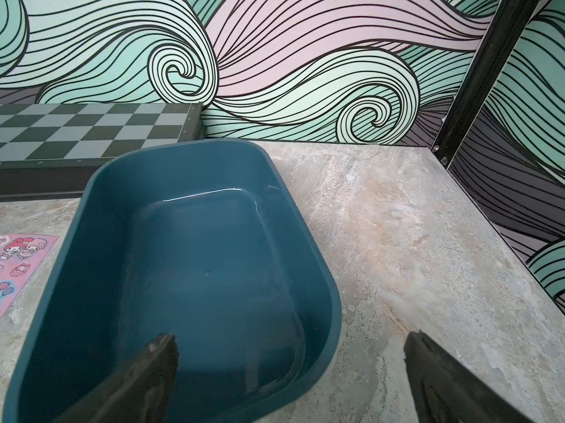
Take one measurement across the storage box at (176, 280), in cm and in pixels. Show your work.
Physical size ≈ 17.9 cm
Edges: (48, 280), (334, 280)
Size in pixels = 334 - 48 = 286 px
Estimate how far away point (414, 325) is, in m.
0.203
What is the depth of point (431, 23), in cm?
36.0
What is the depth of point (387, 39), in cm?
37.6
